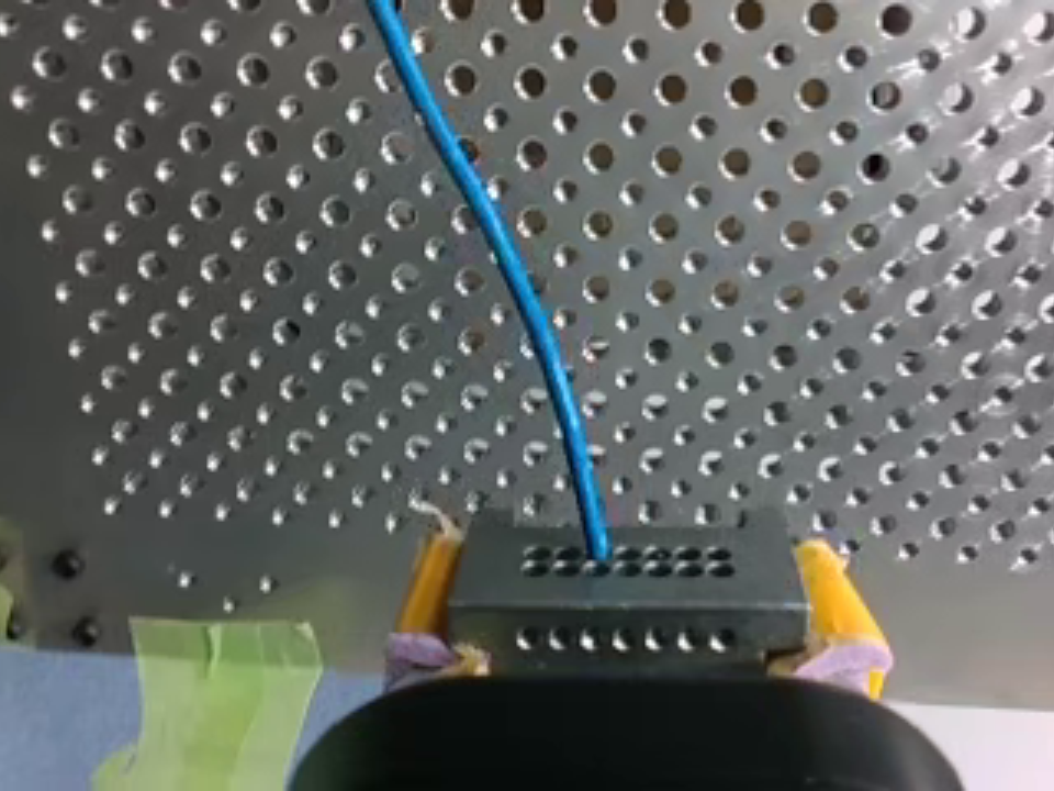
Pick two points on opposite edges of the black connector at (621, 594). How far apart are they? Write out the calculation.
Real size ≈ 3.9 cm
Edges: (449, 594), (802, 594)
Size in pixels = 802 − 449 = 353 px
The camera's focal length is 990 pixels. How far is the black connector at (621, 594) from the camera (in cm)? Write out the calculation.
Distance from the camera = focal length × real size / size in pixels = 990 × 3.9 / 353 = 10.9 cm
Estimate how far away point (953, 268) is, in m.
0.302
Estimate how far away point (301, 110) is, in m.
0.292
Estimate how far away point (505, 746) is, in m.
0.076
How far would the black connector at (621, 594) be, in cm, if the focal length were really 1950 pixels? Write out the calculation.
Distance from the camera = focal length × real size / size in pixels = 1950 × 3.9 / 353 = 21.5 cm
